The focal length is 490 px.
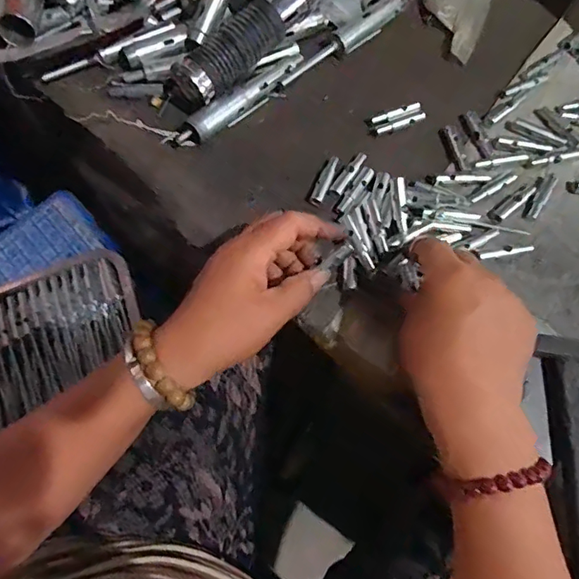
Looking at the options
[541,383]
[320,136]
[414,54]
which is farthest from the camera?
[414,54]

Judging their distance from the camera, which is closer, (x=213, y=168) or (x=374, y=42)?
(x=213, y=168)

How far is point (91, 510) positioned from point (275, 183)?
350mm

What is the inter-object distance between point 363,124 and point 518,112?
0.506 ft

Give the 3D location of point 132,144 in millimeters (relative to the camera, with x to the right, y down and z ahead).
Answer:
(-145, -134, 451)

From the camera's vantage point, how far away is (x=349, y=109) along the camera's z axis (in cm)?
48.0

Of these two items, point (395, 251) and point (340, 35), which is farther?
point (340, 35)

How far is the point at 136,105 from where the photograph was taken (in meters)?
0.473

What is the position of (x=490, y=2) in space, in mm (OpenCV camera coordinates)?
(219, -313, 533)

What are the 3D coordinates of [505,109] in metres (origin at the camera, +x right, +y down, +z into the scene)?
(0.212, -0.177, 0.480)

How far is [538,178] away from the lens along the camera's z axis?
450 mm

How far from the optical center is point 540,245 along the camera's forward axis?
1.418 ft

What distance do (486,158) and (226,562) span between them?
0.440 m

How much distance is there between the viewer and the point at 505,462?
26.2 centimetres

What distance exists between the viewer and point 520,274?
41.8 cm

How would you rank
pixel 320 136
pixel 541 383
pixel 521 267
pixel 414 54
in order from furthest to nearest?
1. pixel 414 54
2. pixel 320 136
3. pixel 521 267
4. pixel 541 383

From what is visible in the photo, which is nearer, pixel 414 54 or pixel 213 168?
pixel 213 168

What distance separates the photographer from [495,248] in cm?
42.1

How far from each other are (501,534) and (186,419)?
0.958 ft

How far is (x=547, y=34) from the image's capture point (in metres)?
0.520

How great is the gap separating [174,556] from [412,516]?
0.220 meters

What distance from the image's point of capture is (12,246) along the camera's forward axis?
609mm

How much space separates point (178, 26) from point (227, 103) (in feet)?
0.378
